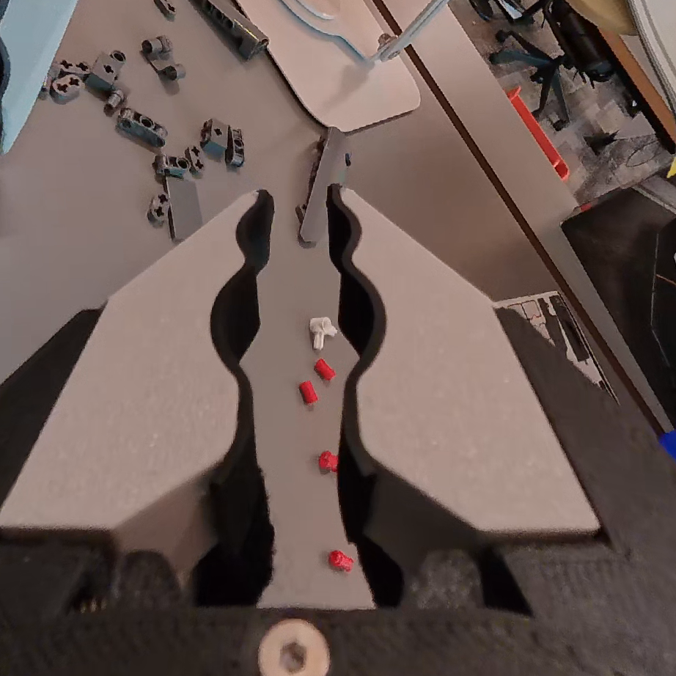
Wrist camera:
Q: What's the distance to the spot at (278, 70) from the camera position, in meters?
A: Depth: 0.350 m.
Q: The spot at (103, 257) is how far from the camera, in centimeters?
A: It's 22.3 cm away.
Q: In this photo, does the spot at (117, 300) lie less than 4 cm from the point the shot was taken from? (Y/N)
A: N
